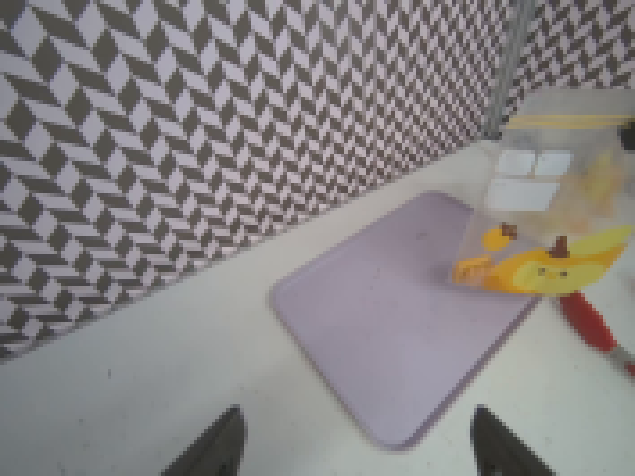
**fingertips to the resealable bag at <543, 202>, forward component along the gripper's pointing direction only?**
196 mm

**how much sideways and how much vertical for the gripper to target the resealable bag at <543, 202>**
right 200 mm / up 11 mm

